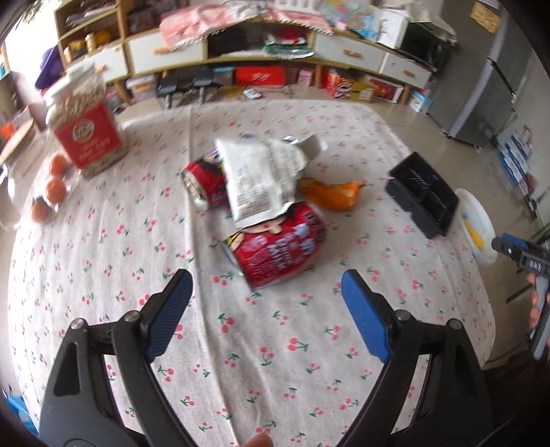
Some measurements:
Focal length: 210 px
Checking the red label at (x=272, y=250) against the black plastic tray, the farther from the camera turns out to be the black plastic tray.
To grasp the red label at (x=272, y=250), the gripper must open about 49mm.
As the crow flies, the red label at (x=272, y=250) to the black plastic tray at (x=417, y=188) is 244mm.
